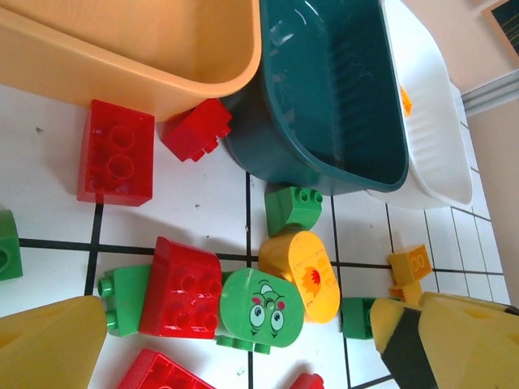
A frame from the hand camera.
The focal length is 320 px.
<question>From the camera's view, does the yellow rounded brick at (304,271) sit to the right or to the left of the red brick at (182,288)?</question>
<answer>right</answer>
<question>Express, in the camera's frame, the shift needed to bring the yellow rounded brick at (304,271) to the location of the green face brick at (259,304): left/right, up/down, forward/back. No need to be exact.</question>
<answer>3 cm left / 1 cm down / 3 cm back</answer>
